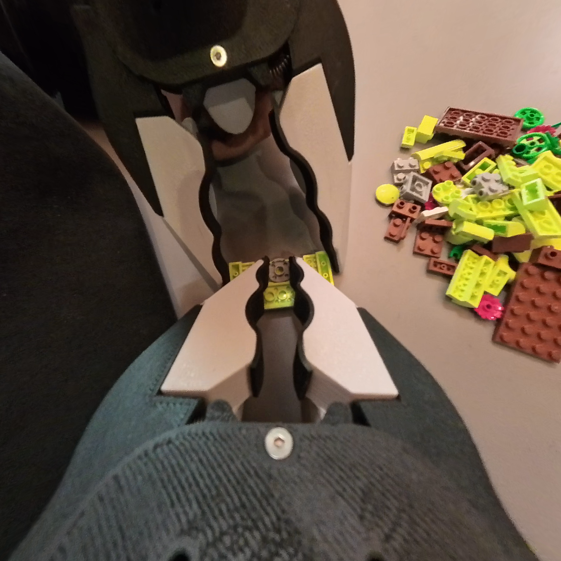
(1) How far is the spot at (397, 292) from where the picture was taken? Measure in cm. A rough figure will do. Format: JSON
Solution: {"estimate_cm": 15}
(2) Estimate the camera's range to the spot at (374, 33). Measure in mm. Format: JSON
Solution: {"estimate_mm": 208}
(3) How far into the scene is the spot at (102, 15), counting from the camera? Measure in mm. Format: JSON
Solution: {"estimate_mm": 80}
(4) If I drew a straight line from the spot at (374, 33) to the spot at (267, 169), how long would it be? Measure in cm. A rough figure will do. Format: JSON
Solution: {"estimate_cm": 16}
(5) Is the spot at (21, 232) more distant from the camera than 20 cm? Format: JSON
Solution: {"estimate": false}
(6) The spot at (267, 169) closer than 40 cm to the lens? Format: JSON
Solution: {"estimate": true}
